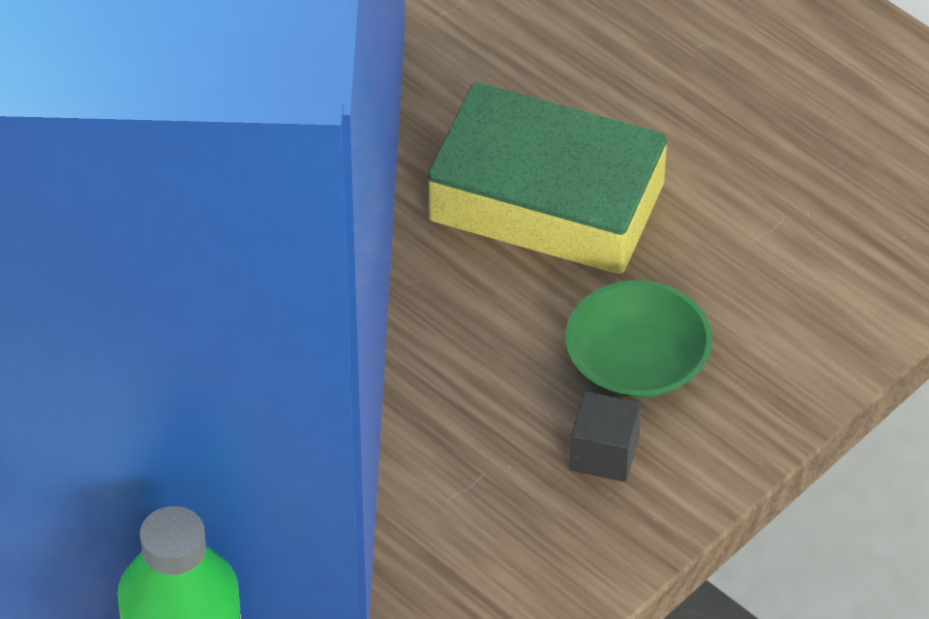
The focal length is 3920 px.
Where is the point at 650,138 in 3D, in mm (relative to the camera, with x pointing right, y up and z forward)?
(101, 93, 2134)

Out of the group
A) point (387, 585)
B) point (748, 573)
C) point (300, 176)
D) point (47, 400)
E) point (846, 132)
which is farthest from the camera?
point (748, 573)

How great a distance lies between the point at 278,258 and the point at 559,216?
1.325 feet

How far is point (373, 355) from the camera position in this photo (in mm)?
1941

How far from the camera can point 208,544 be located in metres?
1.894

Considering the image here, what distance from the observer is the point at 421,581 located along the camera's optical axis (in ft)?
6.557

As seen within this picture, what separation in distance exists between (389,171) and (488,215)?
7.3cm

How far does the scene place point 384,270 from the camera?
6.730 ft

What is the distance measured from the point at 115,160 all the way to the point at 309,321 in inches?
5.26

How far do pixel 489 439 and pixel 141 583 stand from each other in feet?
0.917

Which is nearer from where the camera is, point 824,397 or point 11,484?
point 11,484

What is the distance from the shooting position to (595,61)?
2223mm

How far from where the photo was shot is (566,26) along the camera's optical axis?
2.240 metres

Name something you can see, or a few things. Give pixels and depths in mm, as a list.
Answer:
- cube [605, 436]: 2018 mm

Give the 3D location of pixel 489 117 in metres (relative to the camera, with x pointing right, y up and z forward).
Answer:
(0.013, 0.105, 2.143)

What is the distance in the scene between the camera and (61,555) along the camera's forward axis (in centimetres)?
190.6

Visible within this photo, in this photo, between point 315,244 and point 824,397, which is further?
point 824,397

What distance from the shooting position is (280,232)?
170.9 cm
